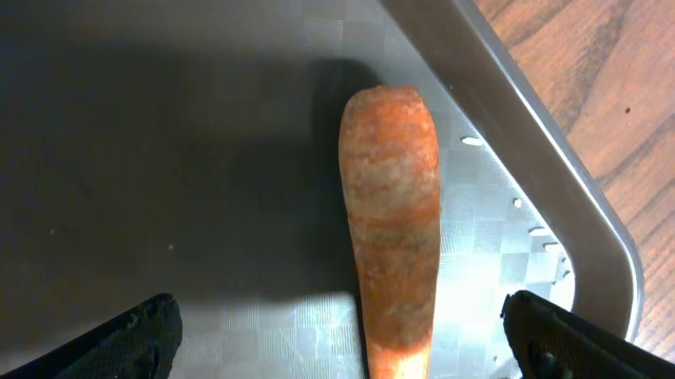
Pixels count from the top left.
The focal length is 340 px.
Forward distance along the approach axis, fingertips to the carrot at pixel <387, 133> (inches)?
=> 0.4 inches.
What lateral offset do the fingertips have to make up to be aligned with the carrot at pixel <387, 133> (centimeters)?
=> Right: 1.3 centimeters.
